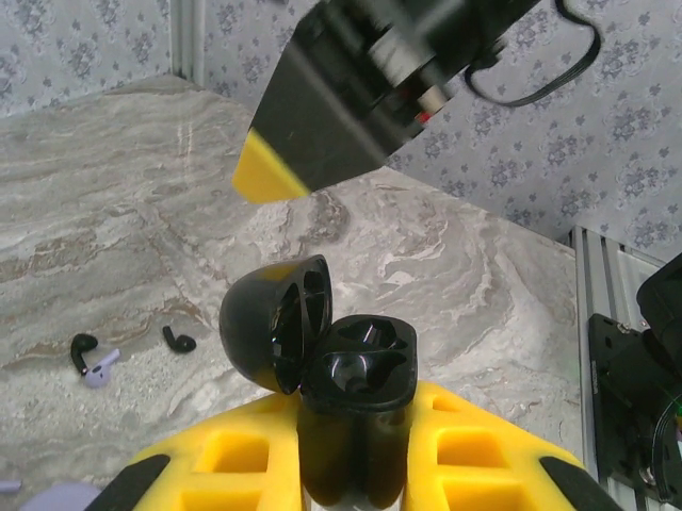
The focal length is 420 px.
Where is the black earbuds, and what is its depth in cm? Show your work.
Position in the image: (180, 341)
Edge pixels: (163, 335), (193, 349)
Apparent size = sqrt((193 - 163)^2 + (349 - 335)^2) = 33 px
Physical size ≈ 2.7 cm
Distance from the camera = focal length * physical size / apparent size = 420 * 2.7 / 33 = 34.4 cm
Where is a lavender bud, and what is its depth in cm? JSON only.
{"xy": [102, 369], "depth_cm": 29.1}
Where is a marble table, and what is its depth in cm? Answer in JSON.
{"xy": [458, 277], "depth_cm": 48.0}
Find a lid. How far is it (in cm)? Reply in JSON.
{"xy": [275, 335], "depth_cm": 6.7}
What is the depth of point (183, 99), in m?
0.65
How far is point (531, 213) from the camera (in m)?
0.67
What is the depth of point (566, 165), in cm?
61.4
